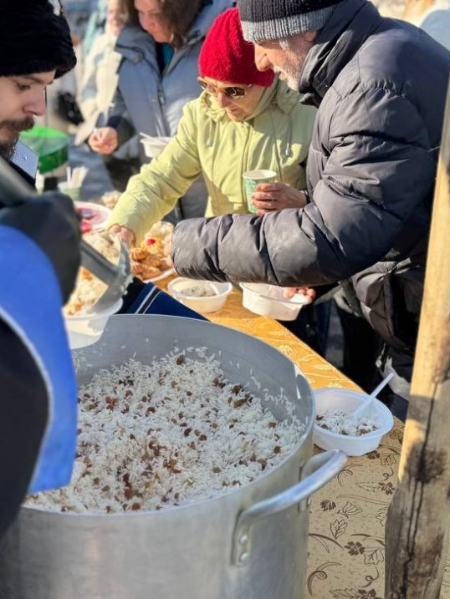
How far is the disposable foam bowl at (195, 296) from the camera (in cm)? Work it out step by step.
Edges: (167, 285), (230, 293)
Real size parallel to the image plane ≈ 21.4 cm
Size in the image = √((230 − 167)² + (293 − 285)²) = 64 px
Focal length ≈ 710 px
Depth = focal length × real size / size in the image = 710 × 21.4 / 64 = 237.4 cm
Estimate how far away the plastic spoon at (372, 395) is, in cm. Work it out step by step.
Edges: (393, 370), (354, 419)
Real size parallel to the image plane ≈ 14.6 cm
Size in the image = √((393 − 354)² + (419 − 370)²) = 63 px
Depth = focal length × real size / size in the image = 710 × 14.6 / 63 = 164.5 cm
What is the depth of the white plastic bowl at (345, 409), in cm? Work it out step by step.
Edges: (314, 423), (394, 422)
Real size parallel to the image plane ≈ 18.8 cm
Size in the image = √((394 − 314)² + (423 − 422)²) = 80 px
Depth = focal length × real size / size in the image = 710 × 18.8 / 80 = 166.8 cm
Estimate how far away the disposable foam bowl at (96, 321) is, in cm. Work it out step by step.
Edges: (65, 324), (122, 305)
Real size parallel to the image plane ≈ 10.1 cm
Size in the image = √((122 − 65)² + (324 − 305)²) = 60 px
Depth = focal length × real size / size in the image = 710 × 10.1 / 60 = 119.5 cm
